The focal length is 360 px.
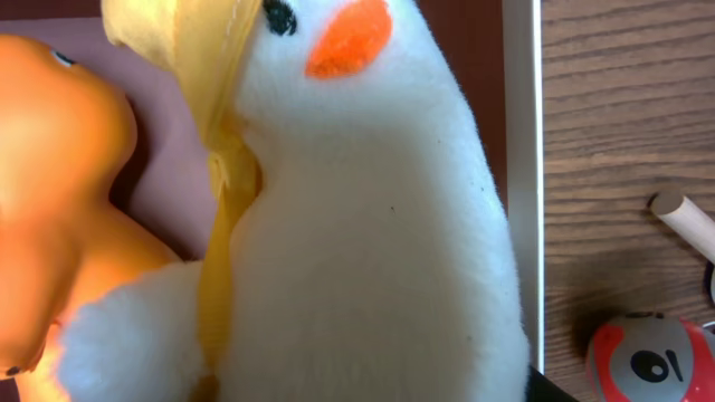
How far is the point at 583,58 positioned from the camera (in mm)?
177

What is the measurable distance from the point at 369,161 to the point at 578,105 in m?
0.166

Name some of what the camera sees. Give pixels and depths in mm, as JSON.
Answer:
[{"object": "white plush bird", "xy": [369, 247], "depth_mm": 58}, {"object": "orange toy", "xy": [56, 190], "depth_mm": 110}]

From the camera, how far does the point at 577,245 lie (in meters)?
0.190

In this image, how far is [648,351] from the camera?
0.511 feet

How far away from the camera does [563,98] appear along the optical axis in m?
0.179

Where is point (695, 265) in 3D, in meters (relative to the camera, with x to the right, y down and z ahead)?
(0.187, 0.035, 0.200)

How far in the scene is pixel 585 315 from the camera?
0.196 metres

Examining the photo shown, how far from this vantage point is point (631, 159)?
7.36 inches

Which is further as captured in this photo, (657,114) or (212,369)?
(657,114)

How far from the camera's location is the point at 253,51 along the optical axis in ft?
0.199

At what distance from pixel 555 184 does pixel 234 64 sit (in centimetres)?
17.3

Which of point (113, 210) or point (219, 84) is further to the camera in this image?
point (113, 210)

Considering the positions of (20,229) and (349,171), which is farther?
(20,229)

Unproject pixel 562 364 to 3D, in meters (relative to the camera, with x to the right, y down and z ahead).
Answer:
(0.112, 0.090, 0.199)

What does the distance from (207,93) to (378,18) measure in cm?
3.3

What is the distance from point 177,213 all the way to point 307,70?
0.130m

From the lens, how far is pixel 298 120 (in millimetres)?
64
